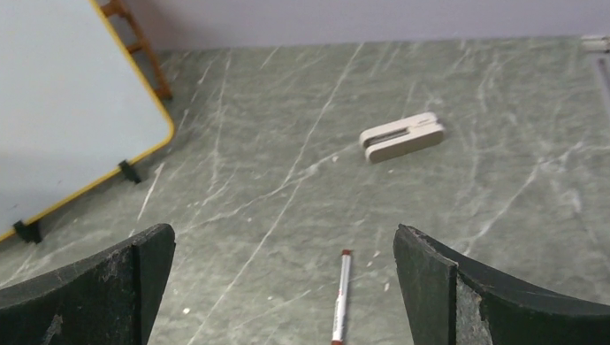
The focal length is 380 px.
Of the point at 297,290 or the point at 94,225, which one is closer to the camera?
the point at 297,290

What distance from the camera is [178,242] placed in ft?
1.60

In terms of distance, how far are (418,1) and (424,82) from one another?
5.06 inches

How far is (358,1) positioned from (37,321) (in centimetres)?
63.6

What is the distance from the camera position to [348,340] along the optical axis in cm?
38.6

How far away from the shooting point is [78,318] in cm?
8.3

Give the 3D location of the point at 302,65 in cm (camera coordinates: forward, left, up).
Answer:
(65.7, 0.4, 18.0)

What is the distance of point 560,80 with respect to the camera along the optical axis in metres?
0.55

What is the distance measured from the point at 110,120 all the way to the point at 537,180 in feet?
1.83

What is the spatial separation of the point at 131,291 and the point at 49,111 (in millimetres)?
502

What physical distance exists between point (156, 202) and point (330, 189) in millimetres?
246

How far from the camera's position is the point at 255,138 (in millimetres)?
574

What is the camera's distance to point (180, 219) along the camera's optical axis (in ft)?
1.67

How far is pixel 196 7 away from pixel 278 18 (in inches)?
5.77

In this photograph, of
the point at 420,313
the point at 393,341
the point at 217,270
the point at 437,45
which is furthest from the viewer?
the point at 437,45

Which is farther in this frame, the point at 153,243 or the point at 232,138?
the point at 232,138

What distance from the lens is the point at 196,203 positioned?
521 mm

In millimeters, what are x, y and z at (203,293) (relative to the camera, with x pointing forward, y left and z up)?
(442, 119, -141)

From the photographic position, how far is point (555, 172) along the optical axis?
1.512 feet

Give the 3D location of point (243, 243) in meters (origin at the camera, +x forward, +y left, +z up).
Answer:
(0.472, 0.077, -0.088)

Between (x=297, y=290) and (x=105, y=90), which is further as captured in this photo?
(x=105, y=90)

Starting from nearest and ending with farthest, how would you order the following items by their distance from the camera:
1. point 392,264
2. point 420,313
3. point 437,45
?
point 420,313, point 392,264, point 437,45

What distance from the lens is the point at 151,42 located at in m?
0.75
